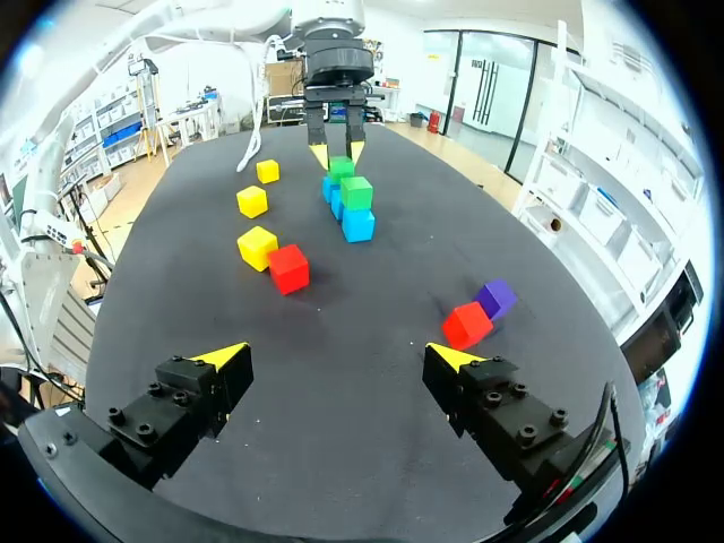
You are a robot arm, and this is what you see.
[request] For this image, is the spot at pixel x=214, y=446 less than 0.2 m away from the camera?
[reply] Yes
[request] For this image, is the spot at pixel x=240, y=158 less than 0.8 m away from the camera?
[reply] Yes
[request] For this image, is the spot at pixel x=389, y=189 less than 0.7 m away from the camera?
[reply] Yes
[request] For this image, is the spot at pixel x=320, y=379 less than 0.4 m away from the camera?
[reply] Yes
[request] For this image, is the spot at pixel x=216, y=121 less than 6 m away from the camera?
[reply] Yes
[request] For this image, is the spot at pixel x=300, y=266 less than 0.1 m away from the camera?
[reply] No
